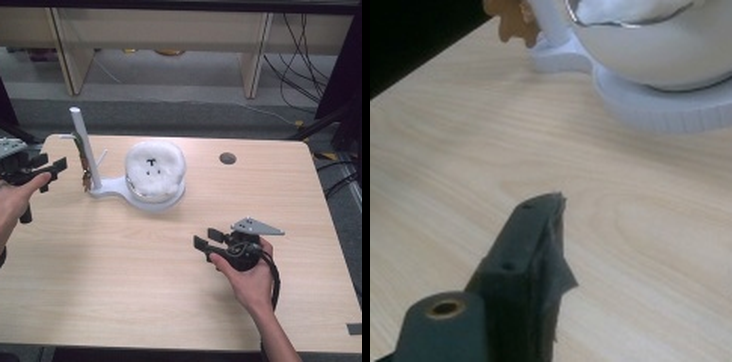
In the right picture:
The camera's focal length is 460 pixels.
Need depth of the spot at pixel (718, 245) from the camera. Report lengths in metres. 0.192 metres
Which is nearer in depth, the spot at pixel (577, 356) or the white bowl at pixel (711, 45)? The spot at pixel (577, 356)
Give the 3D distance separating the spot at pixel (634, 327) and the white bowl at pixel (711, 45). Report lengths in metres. 0.140 metres
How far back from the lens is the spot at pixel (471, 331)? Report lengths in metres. 0.064 metres
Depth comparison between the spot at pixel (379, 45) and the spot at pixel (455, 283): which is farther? The spot at pixel (379, 45)
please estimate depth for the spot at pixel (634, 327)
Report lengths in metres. 0.180 metres
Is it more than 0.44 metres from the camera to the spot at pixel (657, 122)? No
